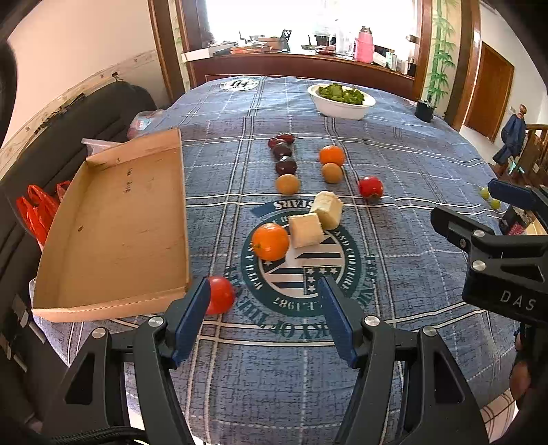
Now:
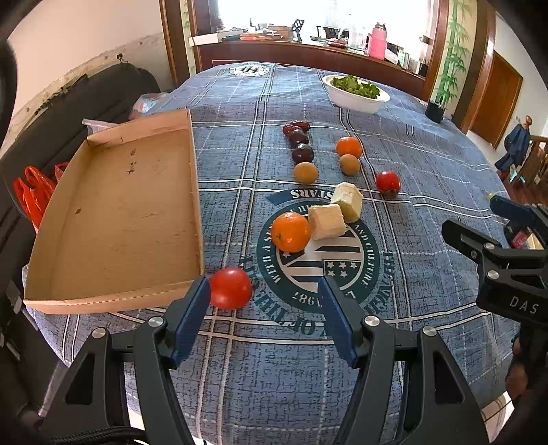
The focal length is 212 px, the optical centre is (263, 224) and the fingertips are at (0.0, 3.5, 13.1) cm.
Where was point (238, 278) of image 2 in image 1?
[222, 286]
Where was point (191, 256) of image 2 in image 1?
[181, 267]
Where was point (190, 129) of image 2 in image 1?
[180, 148]
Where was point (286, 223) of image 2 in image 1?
[265, 234]
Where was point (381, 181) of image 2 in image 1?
[363, 187]
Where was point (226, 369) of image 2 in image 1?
[212, 368]
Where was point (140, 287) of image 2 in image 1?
[136, 294]
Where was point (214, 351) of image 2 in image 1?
[201, 352]
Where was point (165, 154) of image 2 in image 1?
[158, 172]
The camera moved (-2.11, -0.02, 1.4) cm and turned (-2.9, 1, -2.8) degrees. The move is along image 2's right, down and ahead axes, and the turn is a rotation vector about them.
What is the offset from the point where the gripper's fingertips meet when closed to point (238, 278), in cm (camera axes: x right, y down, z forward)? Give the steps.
Match in image 1: (222, 286)
Lens distortion: too large to triangulate
Depth ≈ 14.5 cm
Right of the camera = (x - centre x) * depth / focal length = (238 - 263) * 14.5 / 212 = -1.7 cm
Down from the camera = (y - centre y) * depth / focal length = (278 - 224) * 14.5 / 212 = 3.7 cm
From the fingertips = (right, down, depth) - fingertips = (-1.7, 3.7, 14.5) - (0.0, 3.5, 13.1) = (-1.7, 0.2, 1.4) cm
Would closing now pinch that exact spot? maybe
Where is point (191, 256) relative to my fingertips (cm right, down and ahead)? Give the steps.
Match in image 1: (181, 267)
Lens distortion: too large to triangulate
Depth ≈ 17.9 cm
Right of the camera ≈ -6.4 cm
Down from the camera ≈ 2.9 cm
From the fingertips = (right, down, depth) - fingertips = (-6.4, 2.9, 17.9) - (0.0, 3.5, 13.1) = (-6.4, -0.6, 4.8) cm
Would closing now pinch that exact spot? no
